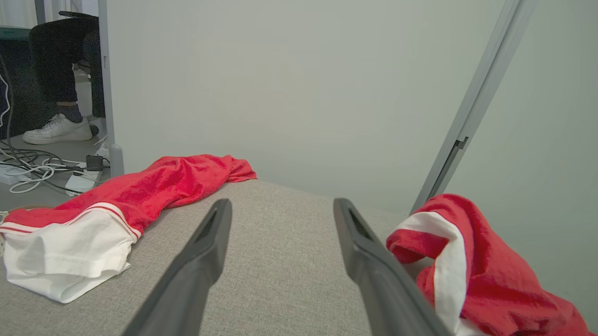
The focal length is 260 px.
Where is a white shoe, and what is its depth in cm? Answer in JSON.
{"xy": [60, 130], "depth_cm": 124.9}
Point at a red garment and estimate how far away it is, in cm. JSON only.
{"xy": [179, 180], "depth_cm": 38.8}
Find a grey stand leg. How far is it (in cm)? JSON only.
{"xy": [39, 4], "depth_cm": 129.0}
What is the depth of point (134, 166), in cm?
82.1
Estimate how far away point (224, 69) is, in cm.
66.5
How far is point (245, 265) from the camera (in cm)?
27.5
